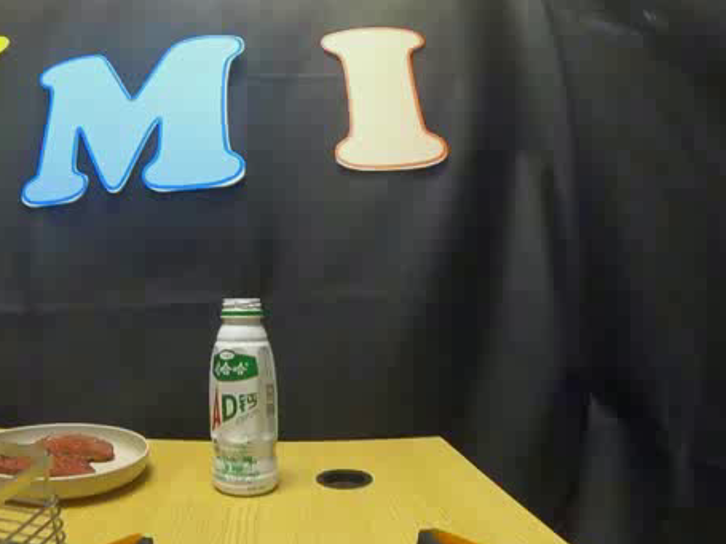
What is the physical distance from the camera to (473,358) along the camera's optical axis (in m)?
0.69

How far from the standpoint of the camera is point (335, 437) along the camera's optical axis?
25.65 inches

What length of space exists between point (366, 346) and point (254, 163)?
0.32 meters

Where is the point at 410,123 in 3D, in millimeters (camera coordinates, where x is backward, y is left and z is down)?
(-719, -72, -243)

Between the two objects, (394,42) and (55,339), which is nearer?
(55,339)

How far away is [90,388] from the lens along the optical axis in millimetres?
616

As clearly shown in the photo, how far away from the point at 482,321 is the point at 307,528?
0.43 meters

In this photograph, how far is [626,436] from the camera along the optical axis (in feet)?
2.07

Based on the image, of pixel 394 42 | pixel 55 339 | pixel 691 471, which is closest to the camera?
pixel 691 471

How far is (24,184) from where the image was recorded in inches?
25.04

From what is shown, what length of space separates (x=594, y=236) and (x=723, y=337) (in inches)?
10.05

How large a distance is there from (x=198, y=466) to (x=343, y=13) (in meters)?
0.76

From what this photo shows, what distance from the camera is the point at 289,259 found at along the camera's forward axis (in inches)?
26.53

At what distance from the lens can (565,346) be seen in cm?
71.4

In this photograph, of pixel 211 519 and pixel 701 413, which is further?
pixel 701 413

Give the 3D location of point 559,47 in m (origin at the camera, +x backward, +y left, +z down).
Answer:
(-0.748, -0.332, -0.432)

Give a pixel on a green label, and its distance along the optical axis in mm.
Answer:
[243,398], 429 mm

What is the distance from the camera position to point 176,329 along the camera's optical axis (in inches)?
25.30
